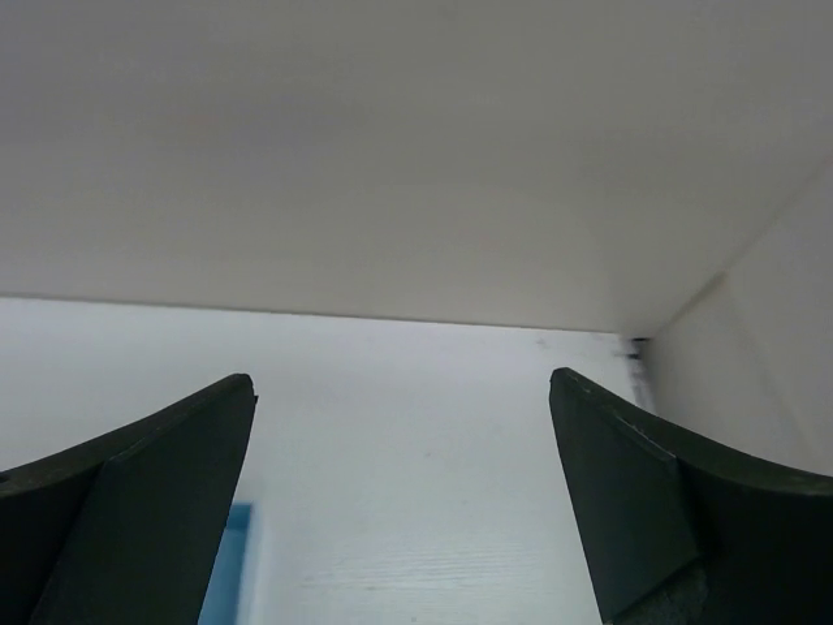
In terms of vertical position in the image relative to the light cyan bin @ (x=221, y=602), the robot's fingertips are further up.
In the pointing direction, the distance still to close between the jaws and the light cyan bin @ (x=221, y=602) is 11 mm.
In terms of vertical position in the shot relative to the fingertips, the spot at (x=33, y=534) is further down.
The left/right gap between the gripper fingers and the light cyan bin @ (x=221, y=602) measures 162 mm to the left.
